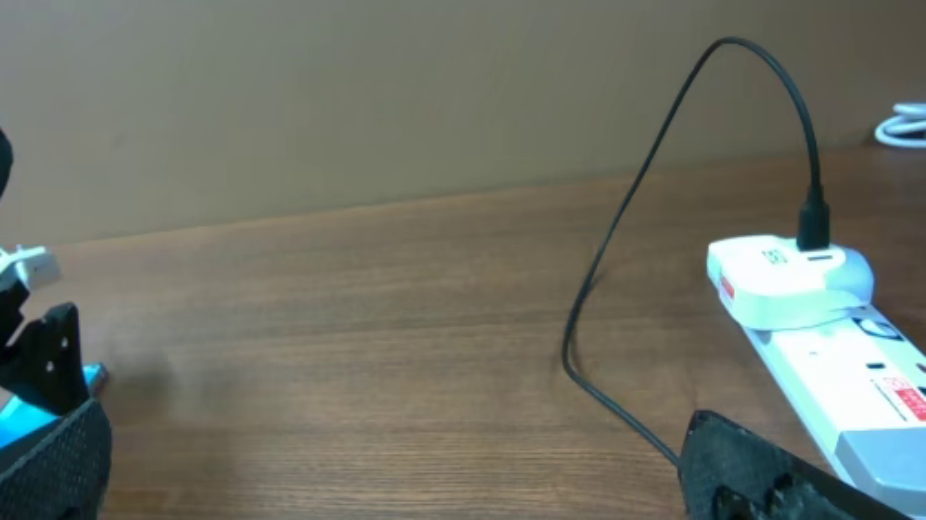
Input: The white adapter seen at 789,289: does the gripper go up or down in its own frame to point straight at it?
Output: Down.
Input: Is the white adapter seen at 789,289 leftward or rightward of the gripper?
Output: Right.
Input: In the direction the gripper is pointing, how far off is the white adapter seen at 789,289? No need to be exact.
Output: 196 mm.
